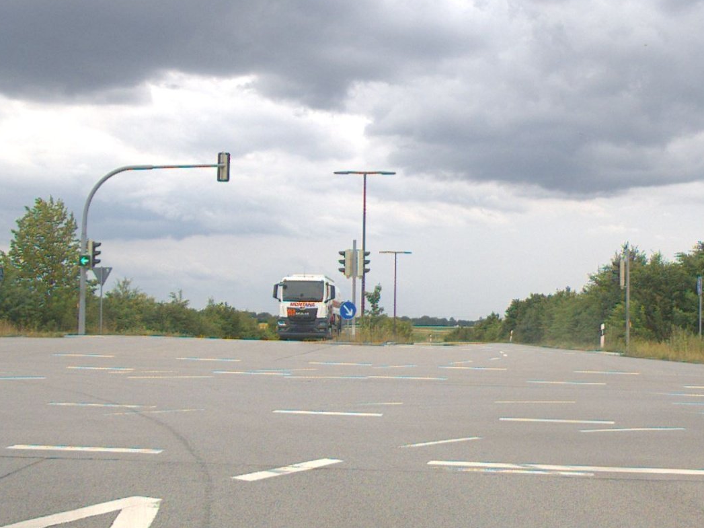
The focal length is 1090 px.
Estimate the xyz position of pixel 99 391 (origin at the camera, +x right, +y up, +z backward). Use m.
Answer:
(-3.75, -1.81, -16.56)

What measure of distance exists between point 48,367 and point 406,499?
592 inches

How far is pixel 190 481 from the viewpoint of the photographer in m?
8.93

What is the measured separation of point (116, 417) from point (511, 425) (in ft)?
15.7

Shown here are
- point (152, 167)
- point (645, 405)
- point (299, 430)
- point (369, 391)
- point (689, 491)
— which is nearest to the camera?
point (689, 491)

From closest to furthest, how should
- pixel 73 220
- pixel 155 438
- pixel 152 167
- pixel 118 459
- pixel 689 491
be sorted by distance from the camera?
pixel 689 491 < pixel 118 459 < pixel 155 438 < pixel 152 167 < pixel 73 220

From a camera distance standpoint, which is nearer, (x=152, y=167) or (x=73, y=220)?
(x=152, y=167)

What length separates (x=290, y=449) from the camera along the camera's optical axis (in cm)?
1072

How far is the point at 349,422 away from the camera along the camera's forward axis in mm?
13088

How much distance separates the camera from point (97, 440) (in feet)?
36.6

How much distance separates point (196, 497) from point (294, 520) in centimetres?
113

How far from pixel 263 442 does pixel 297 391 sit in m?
5.84

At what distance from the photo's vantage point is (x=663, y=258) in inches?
1830

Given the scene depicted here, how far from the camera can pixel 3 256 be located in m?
46.8

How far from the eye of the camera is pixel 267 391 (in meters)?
17.3

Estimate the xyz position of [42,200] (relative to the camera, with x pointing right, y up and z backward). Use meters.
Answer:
(-12.98, 2.52, -47.14)

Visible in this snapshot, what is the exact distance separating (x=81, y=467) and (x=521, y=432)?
508 centimetres

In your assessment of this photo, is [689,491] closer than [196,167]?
Yes

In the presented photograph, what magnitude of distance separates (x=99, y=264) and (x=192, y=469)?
32.3m

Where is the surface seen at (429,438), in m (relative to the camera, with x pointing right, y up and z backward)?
(0.84, -1.82, -11.83)

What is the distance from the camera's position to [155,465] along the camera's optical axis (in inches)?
383

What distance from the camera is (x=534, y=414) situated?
14341 millimetres

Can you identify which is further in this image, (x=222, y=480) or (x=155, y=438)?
(x=155, y=438)
